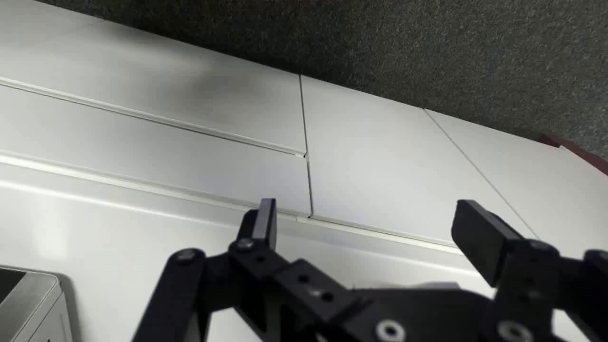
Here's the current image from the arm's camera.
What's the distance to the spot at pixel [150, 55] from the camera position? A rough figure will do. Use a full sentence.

The estimated depth of the spot at pixel [150, 55] from the camera is 942mm.

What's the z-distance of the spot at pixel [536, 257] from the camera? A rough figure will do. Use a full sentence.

Along the camera's viewing axis, the spot at pixel [536, 257] is 115mm out.

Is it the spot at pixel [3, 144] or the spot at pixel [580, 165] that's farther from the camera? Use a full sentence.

As for the spot at pixel [3, 144] and the spot at pixel [580, 165], the farther away is the spot at pixel [580, 165].

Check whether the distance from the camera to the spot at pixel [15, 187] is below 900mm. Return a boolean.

True

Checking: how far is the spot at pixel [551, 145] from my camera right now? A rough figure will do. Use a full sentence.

In this image, the depth of the spot at pixel [551, 145] is roughly 1367mm.

